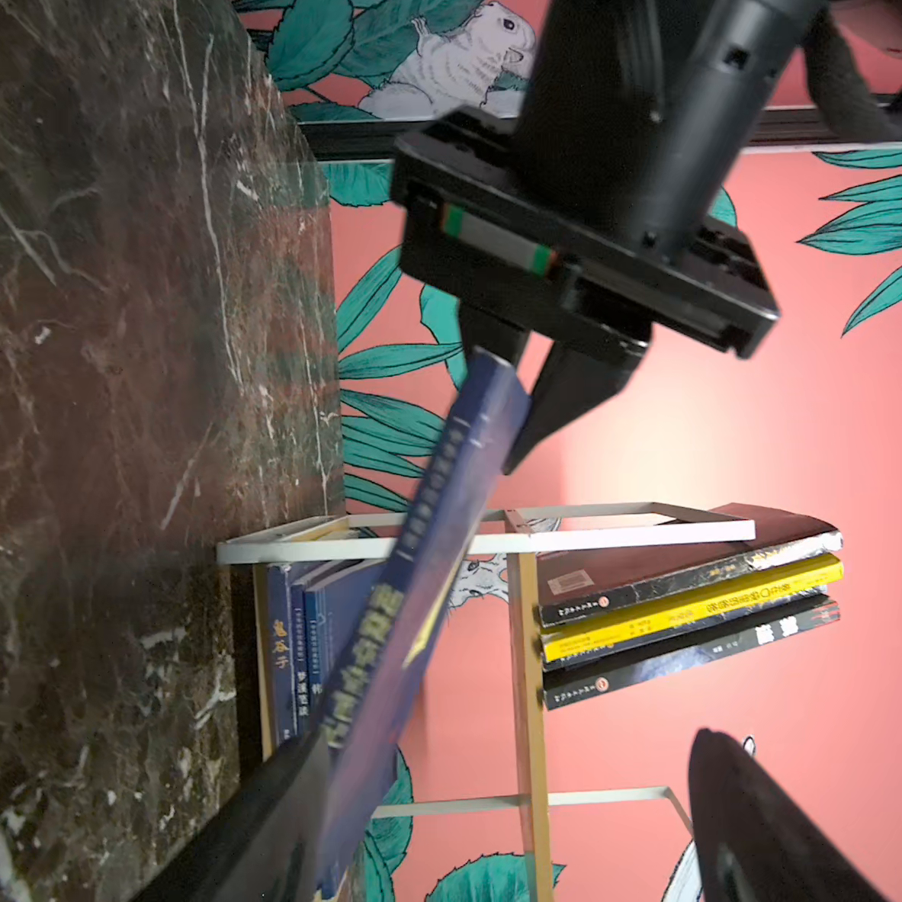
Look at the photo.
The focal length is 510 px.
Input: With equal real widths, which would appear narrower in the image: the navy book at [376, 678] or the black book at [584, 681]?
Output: the black book
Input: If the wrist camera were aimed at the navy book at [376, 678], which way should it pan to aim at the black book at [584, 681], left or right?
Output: right
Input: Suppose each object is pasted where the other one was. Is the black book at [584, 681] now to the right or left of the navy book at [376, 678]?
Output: left
